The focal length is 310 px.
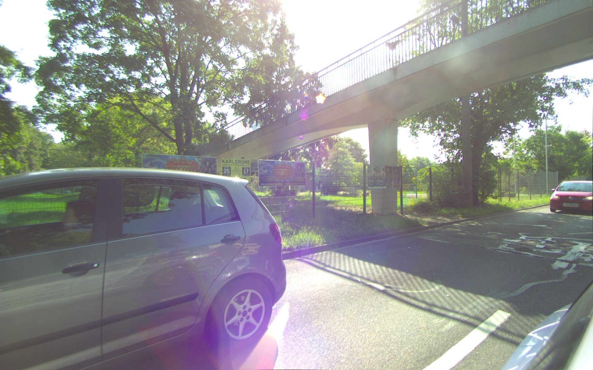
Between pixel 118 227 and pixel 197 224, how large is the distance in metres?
1.07

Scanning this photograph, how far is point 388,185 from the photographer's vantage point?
11960 mm

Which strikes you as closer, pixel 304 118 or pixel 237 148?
pixel 304 118

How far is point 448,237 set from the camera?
7.88m

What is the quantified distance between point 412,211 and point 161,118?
14.4 m

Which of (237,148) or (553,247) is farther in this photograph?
(237,148)

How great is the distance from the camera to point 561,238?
7.70 m

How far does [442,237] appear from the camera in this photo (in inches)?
312

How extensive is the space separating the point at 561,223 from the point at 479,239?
5.10 metres

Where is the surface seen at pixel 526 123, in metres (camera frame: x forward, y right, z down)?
(15.66, 11.93, -2.84)

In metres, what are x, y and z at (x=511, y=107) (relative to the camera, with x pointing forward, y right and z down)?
(13.56, 9.70, -3.16)

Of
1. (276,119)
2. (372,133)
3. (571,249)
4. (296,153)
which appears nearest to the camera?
(571,249)

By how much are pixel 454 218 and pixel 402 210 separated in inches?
86.6

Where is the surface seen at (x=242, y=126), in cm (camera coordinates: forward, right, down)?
(1847, -303, -317)

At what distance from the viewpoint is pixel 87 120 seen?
16.3 metres

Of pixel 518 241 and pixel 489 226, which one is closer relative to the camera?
pixel 518 241

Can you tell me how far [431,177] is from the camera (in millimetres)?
14371

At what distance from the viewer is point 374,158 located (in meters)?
12.9

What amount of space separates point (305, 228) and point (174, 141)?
10.9 metres

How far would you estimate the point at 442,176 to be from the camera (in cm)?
1480

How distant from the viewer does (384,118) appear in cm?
1262

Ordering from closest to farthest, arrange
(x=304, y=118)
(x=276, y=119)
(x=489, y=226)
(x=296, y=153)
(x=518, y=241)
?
(x=518, y=241) → (x=489, y=226) → (x=304, y=118) → (x=276, y=119) → (x=296, y=153)

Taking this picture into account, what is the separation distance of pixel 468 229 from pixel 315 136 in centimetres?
957
